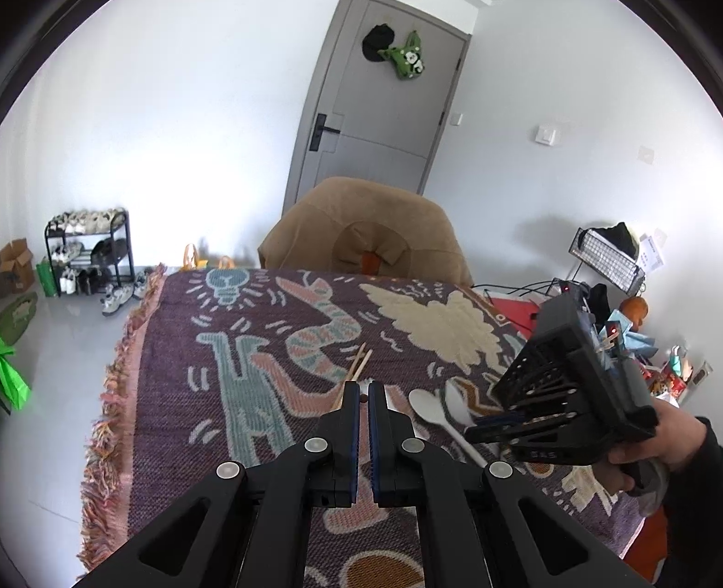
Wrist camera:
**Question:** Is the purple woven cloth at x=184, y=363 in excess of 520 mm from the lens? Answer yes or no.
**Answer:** no

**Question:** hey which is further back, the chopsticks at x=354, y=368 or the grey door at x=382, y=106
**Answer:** the grey door

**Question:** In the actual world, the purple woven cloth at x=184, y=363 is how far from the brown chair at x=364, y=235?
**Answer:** 580 mm

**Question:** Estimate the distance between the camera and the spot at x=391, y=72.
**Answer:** 1308 mm

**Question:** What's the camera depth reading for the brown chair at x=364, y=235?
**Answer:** 764 mm

